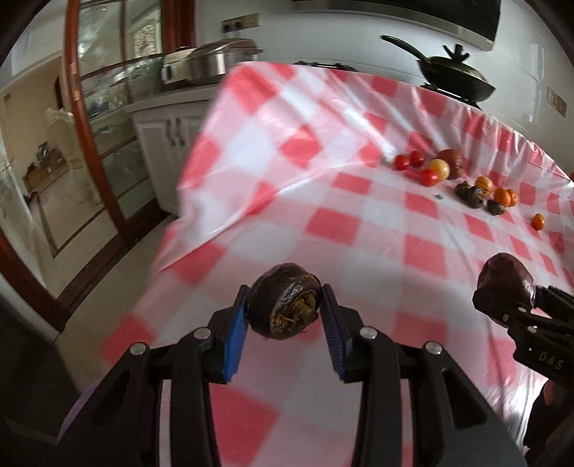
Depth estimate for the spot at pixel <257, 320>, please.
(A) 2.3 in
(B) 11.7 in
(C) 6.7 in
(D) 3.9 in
(D)

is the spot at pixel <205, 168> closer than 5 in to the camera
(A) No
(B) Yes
(A)

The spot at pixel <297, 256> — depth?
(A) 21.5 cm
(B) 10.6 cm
(A)

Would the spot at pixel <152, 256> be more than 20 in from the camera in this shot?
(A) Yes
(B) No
(A)

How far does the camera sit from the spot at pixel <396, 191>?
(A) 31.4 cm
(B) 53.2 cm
(A)

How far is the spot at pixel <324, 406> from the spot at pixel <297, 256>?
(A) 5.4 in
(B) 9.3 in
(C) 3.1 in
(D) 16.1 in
(A)

